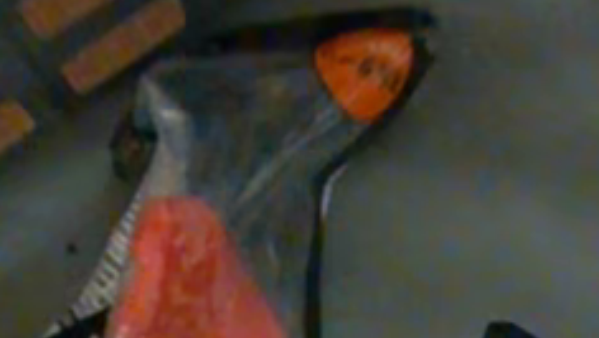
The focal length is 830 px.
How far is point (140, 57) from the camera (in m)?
0.163
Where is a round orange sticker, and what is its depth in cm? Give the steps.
Location: (364, 62)
Endpoints: (341, 37), (397, 92)
Size in the image = √((397 - 341)² + (92 - 37)²) = 78 px
Actual size ≈ 1.4 cm
Distance = focal length · actual size / size in the image = 830 · 1.4 / 78 = 14.9 cm
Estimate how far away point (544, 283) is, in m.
0.156
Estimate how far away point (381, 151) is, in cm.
16.9
